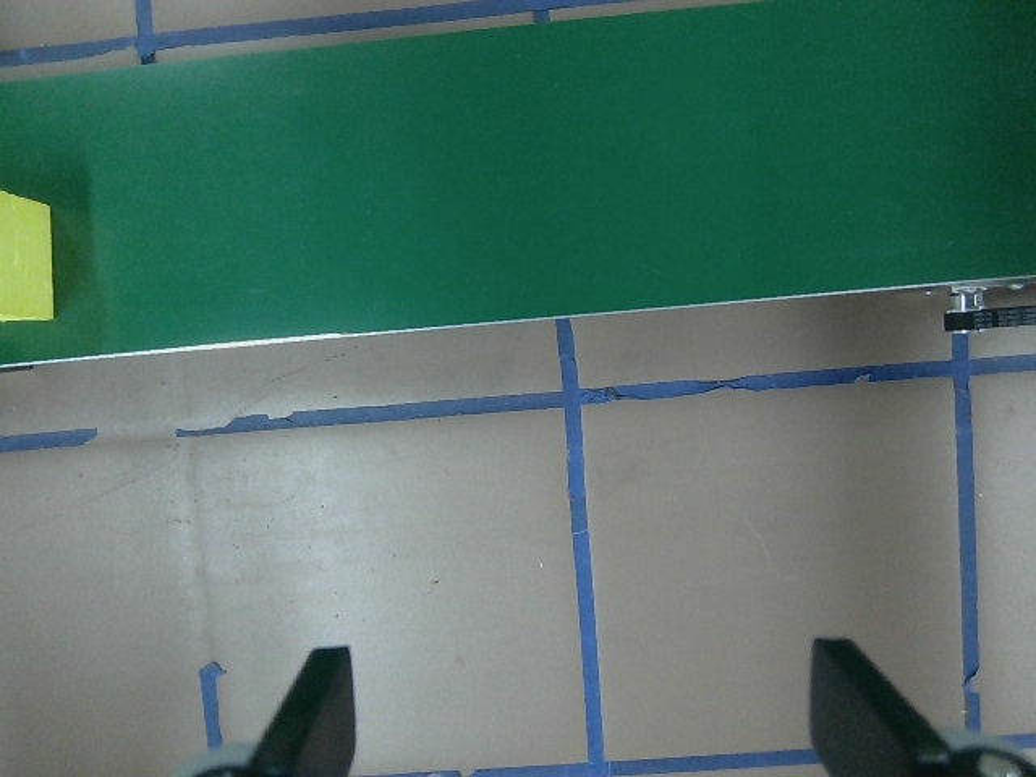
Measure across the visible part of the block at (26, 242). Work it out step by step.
Real span ≈ 6.3 cm
Opposite edges: (26, 199), (26, 319)
Span in the image = 319 - 199 = 120 px
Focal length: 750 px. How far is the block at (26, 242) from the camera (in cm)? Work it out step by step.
Depth = focal length × real span / span in the image = 750 × 6.3 / 120 = 39.4 cm
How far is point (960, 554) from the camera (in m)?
0.47
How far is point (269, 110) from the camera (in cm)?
39.7
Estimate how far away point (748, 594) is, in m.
0.48
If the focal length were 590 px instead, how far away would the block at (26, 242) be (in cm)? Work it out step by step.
Depth = focal length × real span / span in the image = 590 × 6.3 / 120 = 31.0 cm
